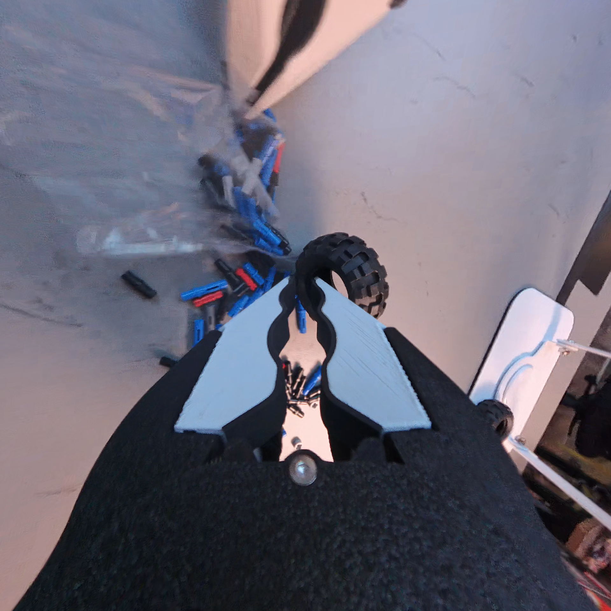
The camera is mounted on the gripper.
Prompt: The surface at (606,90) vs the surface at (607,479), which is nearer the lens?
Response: the surface at (606,90)

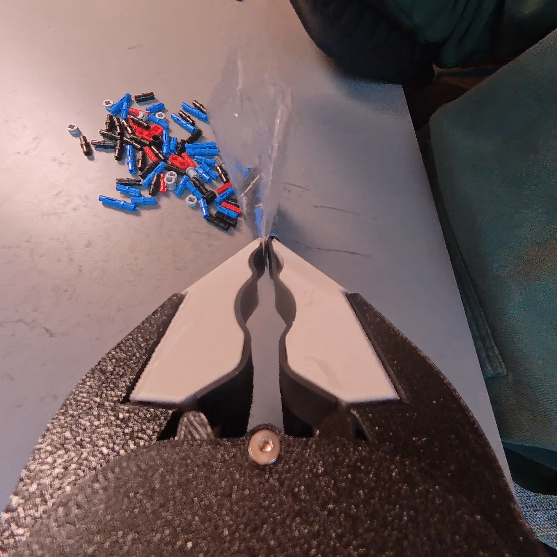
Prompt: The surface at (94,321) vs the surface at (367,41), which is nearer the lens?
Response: the surface at (94,321)

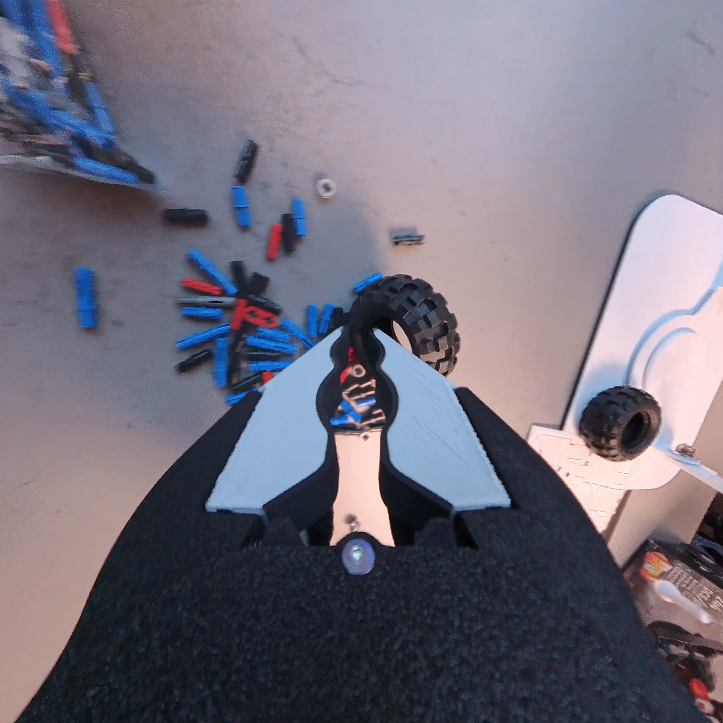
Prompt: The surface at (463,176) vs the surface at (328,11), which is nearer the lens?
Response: the surface at (328,11)

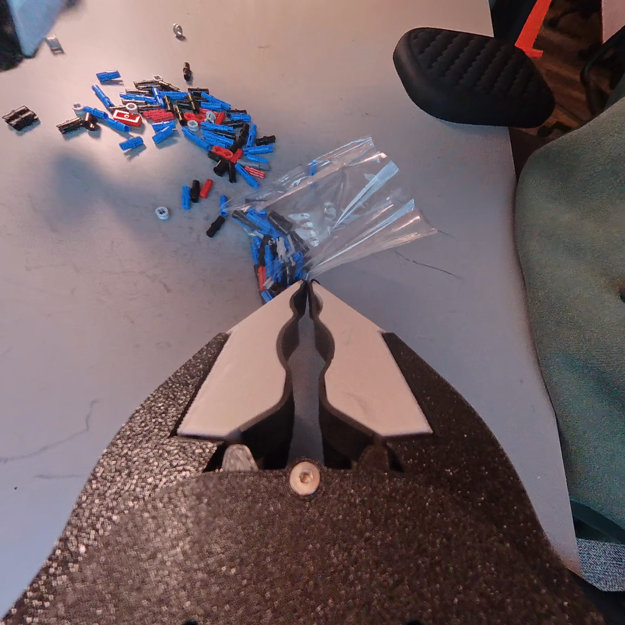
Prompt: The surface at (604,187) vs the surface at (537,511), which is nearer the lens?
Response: the surface at (537,511)

